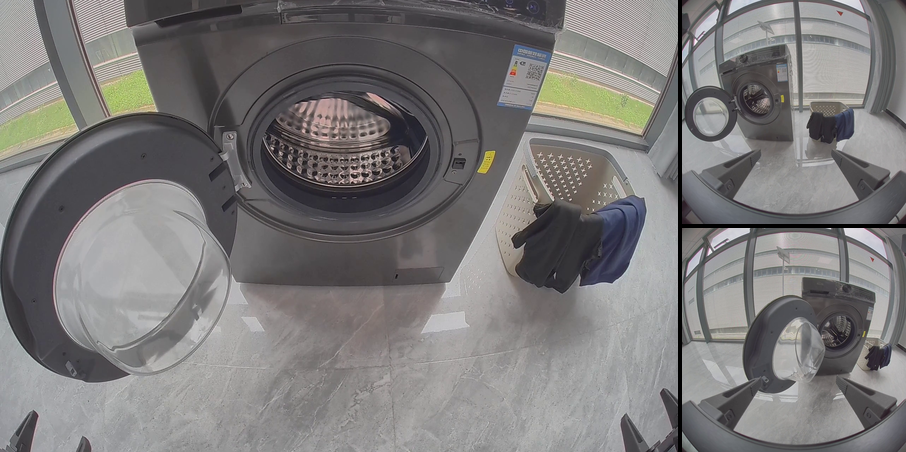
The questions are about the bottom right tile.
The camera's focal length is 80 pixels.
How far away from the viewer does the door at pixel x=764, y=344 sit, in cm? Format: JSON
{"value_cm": 20.7}
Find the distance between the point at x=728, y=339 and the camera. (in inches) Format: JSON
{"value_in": 57.5}
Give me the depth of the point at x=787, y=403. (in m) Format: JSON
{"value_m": 0.512}
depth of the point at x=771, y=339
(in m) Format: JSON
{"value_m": 0.222}
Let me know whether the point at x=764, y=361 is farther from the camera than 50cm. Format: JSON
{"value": false}
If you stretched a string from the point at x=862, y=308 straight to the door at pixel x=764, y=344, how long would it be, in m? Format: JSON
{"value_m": 0.674}
